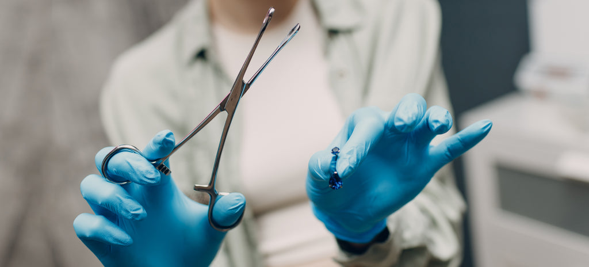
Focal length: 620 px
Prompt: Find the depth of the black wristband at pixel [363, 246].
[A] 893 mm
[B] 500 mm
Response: [B]

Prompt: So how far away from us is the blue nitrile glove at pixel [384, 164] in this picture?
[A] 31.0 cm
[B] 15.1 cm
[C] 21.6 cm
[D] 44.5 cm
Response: [D]

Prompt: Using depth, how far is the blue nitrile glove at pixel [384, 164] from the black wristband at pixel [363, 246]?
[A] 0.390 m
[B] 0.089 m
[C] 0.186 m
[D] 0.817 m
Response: [B]

